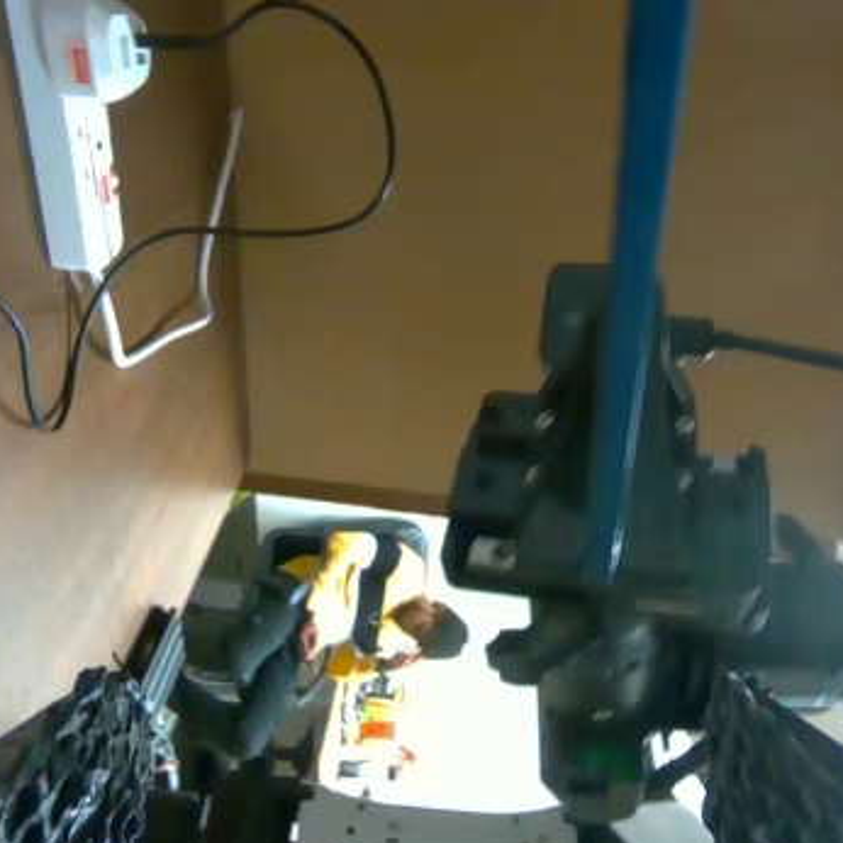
Input: How long is a straight line from the fingertips to the white adapter at column 81, row 59? Tell me briefly.
Output: Distance is 43.0 cm.
